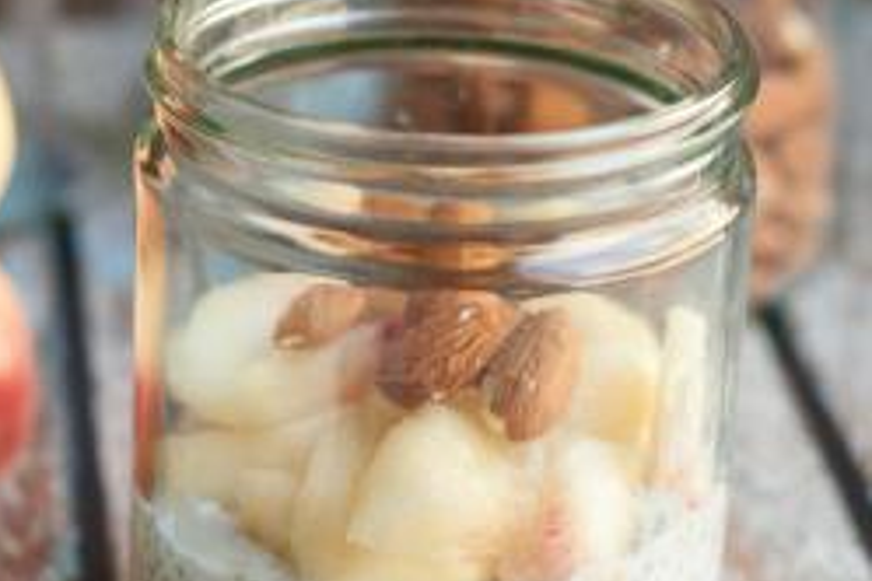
**What would you say the width of the sliced peach piece at column 253, row 362 is?**
2.1 centimeters

**Compute the depth of the jar neck threads at column 432, row 82 in camera coordinates.**
68.0 centimeters

